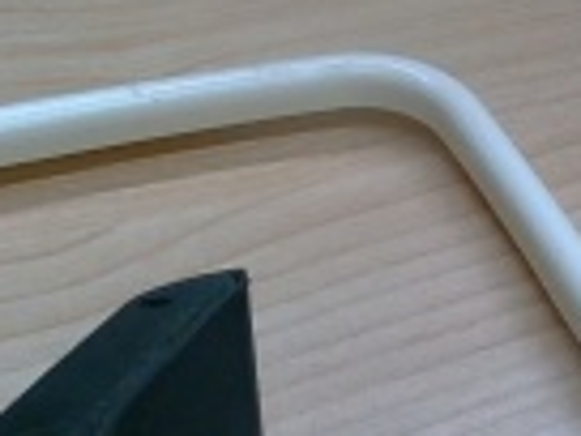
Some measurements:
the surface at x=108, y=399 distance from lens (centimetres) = 8
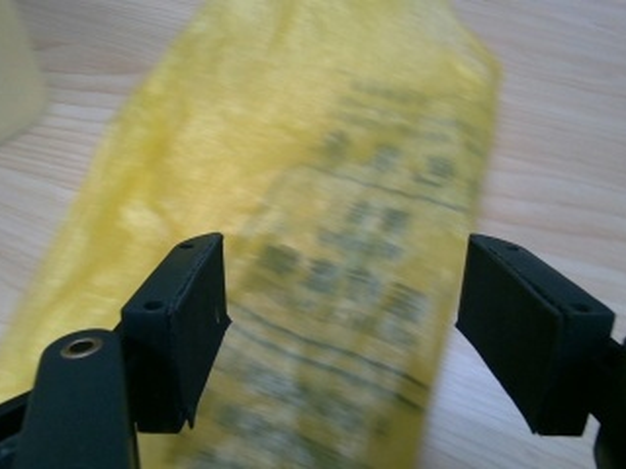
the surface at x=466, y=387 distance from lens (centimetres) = 13
